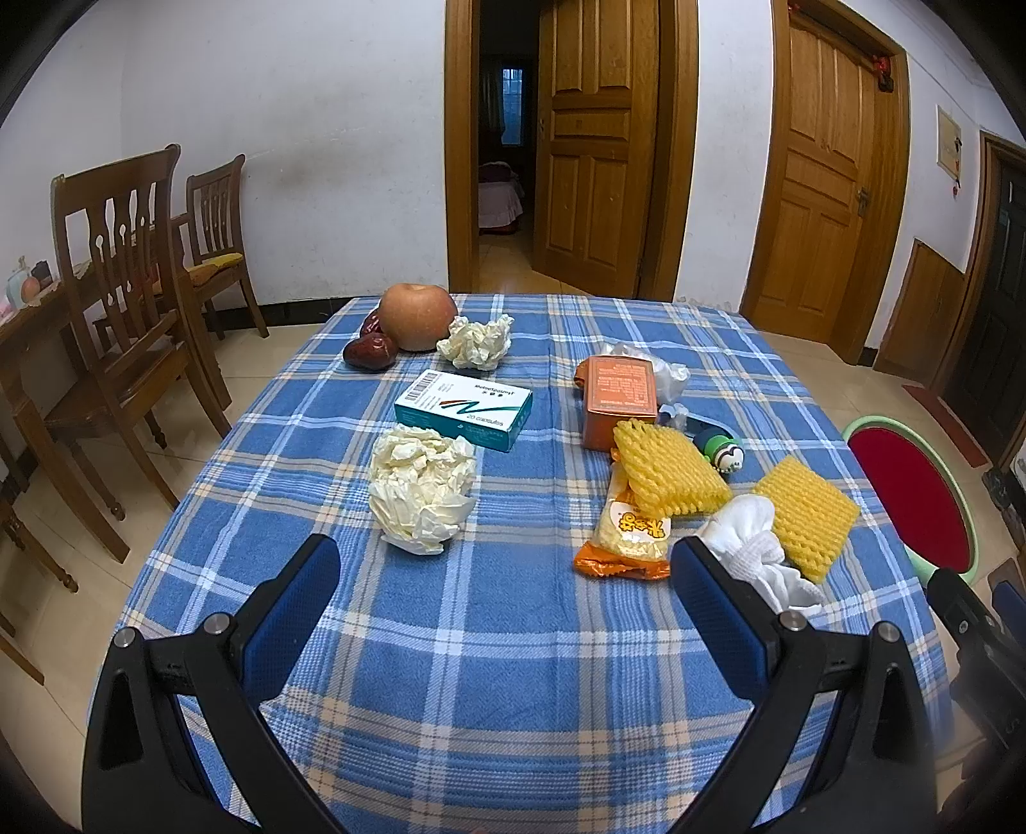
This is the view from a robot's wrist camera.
Q: How wide must the gripper open to fit around the big crumpled paper ball at <422, 488>? In centimetres, please. No need to be exact. Say it as you would aloud.
A: six centimetres
Q: What's the distance from my viewpoint to the table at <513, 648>? In centimetres, please. No need to be exact. Say it as you would aloud.
A: sixteen centimetres
Q: Okay, the orange box versus the white cloth: which one's closer to the camera?
A: the white cloth
Q: Between the apple at <417, 316> and the orange snack packet at <626, 536>, how far is it? In centimetres, please. No need to be exact. Say it as you would aloud.
A: twenty-six centimetres
Q: I'd like the distance from the camera to the small green toy. In centimetres, please. No need to be exact. Say it as you would aloud.
A: twenty-three centimetres
